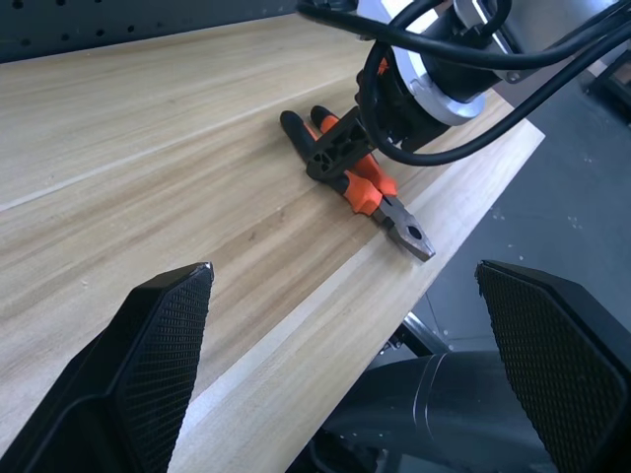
Tell me how far into the scene the spot at pixel (377, 314) sits, measured from the camera. I need it in centimetres. 25.2 centimetres
Tell me how far into the scene the spot at pixel (551, 59) sits, measured from the camera. I need it in centimetres. 15.3 centimetres
Tell me how far into the scene the spot at pixel (188, 54) sits, measured from the camera. I need it in centimetres. 32.1 centimetres
Tell me how far into the scene the spot at pixel (269, 338) sits, measured from the camera. I need it in centimetres. 21.6 centimetres
Tell me how far into the scene the spot at pixel (100, 81) sits, measured from the camera. I need it in centimetres. 26.7 centimetres
Tell me how far into the scene the spot at pixel (42, 137) sits, measured from the camera. I need it in centimetres. 22.7 centimetres
The spot at pixel (187, 188) — depth? I need it in centimetres. 24.7 centimetres
